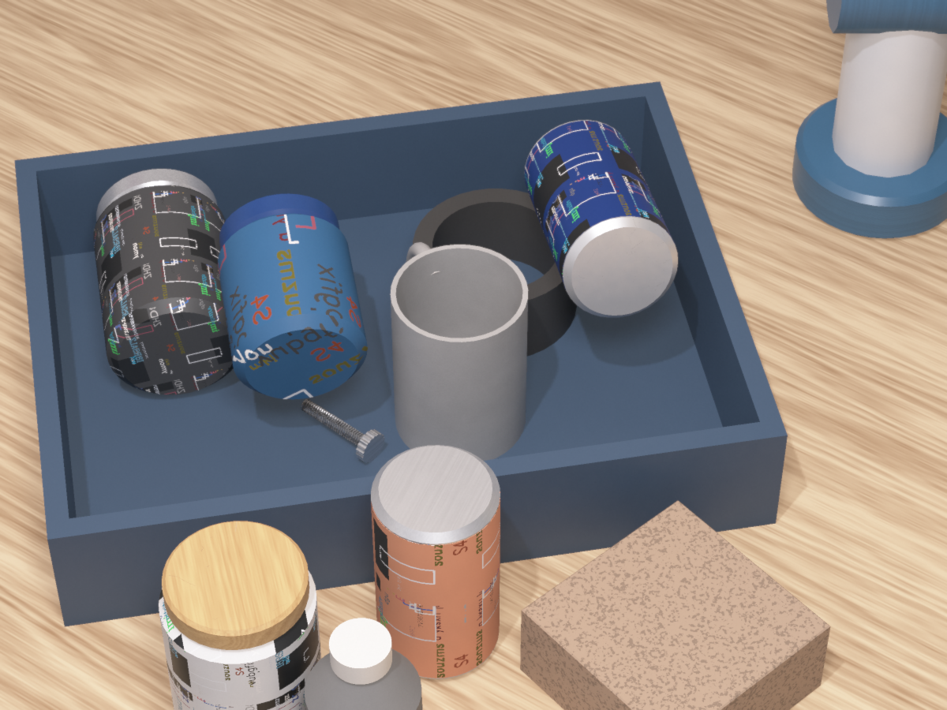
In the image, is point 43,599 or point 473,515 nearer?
point 473,515

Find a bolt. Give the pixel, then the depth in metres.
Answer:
(363, 441), 1.435 metres

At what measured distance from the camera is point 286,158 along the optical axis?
60.68 inches

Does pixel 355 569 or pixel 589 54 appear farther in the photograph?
pixel 589 54

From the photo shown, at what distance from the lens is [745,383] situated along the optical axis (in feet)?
4.58

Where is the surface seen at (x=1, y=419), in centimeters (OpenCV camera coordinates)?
(-27.7, 3.8, 147.5)

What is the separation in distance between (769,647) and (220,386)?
38.3 centimetres

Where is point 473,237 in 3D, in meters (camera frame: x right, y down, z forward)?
(0.000, -0.072, 1.546)

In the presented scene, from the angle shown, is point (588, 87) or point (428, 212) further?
point (588, 87)

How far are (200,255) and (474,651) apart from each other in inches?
11.63

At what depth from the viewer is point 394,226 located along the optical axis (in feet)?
5.19

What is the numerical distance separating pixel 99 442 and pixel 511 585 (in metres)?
0.26

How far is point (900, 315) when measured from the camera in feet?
5.03

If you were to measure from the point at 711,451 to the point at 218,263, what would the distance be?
0.30 meters

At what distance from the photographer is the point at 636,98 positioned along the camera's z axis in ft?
5.11

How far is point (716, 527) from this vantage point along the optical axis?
141.2 centimetres

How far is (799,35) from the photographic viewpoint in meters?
1.72

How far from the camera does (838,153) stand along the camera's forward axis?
5.179ft
